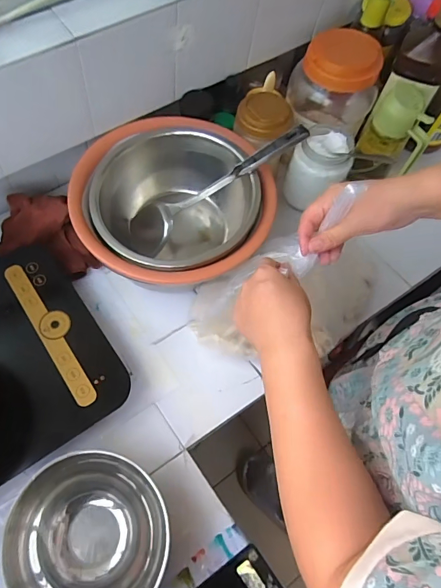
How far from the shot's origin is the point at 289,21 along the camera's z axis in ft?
2.25

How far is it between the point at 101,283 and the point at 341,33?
558mm

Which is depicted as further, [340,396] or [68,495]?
[340,396]

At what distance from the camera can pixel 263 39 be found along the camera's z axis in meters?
0.67

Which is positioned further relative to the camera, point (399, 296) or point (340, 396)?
point (399, 296)

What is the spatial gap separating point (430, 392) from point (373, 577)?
0.378ft

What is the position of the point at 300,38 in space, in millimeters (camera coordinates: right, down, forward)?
(132, -444, 742)

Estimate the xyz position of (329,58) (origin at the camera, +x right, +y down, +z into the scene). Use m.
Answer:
(0.158, -0.358, 0.652)

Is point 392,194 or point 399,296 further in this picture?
point 399,296

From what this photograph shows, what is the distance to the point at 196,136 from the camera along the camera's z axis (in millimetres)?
632

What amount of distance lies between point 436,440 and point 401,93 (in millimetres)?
593

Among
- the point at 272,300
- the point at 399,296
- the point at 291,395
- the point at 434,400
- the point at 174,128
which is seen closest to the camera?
the point at 434,400

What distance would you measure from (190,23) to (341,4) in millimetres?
344

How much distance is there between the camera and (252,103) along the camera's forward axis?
0.65 m

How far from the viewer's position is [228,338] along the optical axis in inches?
21.81

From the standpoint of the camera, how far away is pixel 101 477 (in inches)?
18.20

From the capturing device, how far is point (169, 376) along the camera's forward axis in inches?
23.20

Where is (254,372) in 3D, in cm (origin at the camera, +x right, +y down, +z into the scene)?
(4.5, 11.7, 60.5)

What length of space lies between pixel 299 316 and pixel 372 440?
0.418 feet

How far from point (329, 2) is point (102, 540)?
898 millimetres

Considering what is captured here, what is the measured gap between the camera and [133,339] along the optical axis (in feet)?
2.00

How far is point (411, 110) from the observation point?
2.143 ft

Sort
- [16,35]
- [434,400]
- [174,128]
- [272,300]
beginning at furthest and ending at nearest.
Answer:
[174,128] → [16,35] → [272,300] → [434,400]
